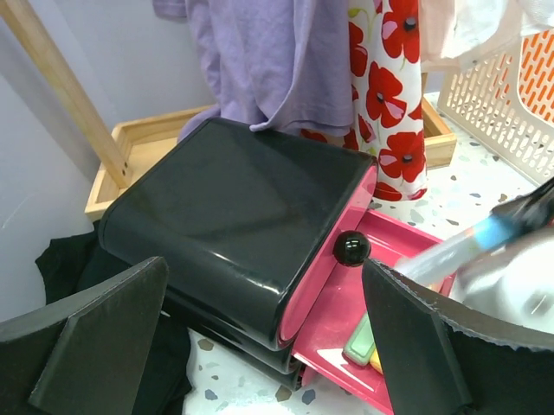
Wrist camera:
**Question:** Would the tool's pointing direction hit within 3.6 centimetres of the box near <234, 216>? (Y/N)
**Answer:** N

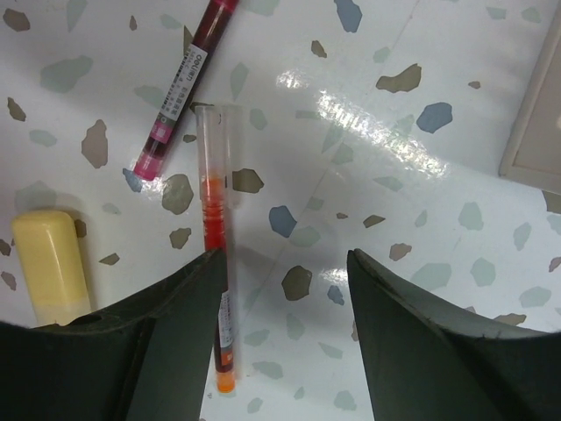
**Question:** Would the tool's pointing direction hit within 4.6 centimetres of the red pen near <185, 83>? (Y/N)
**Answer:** N

